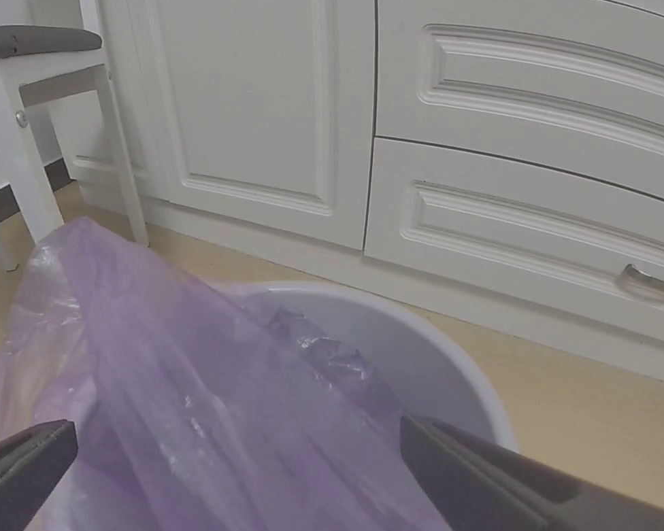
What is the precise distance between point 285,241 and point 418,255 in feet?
0.726

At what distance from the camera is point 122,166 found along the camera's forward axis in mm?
562

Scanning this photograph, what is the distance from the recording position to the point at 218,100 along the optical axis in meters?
0.480

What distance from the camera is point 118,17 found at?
433mm

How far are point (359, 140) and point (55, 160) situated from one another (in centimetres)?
94.0

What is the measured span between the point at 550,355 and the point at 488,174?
293mm

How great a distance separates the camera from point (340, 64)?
396 mm

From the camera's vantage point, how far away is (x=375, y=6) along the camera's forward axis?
13.52 inches

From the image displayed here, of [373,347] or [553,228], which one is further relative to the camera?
[553,228]

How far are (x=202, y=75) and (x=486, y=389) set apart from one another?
52.1 cm

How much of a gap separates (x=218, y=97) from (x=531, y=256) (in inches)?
19.18

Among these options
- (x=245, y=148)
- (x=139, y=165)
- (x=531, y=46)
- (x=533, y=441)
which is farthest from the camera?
(x=139, y=165)

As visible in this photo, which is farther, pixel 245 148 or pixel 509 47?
pixel 245 148

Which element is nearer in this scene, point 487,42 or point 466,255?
point 487,42

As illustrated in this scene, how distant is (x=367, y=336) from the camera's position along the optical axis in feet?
0.807

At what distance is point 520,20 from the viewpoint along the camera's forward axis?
30.3cm

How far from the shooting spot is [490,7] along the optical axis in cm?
30.5

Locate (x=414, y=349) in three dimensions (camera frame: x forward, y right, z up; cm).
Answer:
(22.7, 5.3, -5.2)

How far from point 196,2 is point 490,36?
1.242ft

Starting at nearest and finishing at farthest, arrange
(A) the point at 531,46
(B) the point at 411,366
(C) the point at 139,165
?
(B) the point at 411,366
(A) the point at 531,46
(C) the point at 139,165

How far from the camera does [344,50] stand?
38.4cm

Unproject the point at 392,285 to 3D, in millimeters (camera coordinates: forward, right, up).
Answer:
(569, 95, -32)

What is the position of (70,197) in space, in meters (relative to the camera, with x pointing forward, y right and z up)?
(0.837, -0.758, 0.202)
